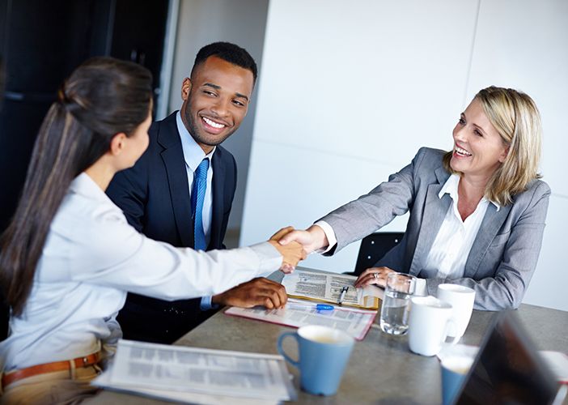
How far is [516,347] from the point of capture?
3.59ft

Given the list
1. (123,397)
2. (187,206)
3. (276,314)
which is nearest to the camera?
(123,397)

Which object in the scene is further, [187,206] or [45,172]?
[187,206]

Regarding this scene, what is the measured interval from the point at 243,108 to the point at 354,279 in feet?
2.37

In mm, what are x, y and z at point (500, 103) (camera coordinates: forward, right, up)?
(2221, 667, 306)

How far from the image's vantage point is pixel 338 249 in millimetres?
2156

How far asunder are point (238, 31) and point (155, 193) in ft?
12.3

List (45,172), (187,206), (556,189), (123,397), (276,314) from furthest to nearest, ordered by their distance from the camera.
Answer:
(556,189), (187,206), (276,314), (45,172), (123,397)

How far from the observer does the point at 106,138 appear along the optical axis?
1.40 meters

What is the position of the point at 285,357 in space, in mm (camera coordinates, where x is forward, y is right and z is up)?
(1233, 2, -265)

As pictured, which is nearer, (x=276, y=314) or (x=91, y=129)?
(x=91, y=129)

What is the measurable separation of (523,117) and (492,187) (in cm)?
24

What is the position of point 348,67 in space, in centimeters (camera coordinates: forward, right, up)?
(375, 33, 70)

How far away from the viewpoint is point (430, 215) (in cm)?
228

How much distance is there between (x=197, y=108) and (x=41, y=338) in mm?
1115

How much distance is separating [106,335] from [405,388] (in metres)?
0.62

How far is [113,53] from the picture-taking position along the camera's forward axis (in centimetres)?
484

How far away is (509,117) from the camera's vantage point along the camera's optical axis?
223 cm

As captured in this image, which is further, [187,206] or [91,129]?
[187,206]

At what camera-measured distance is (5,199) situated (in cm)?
428

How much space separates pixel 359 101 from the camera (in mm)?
3768

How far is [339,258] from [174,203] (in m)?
1.85

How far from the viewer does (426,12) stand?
365 centimetres
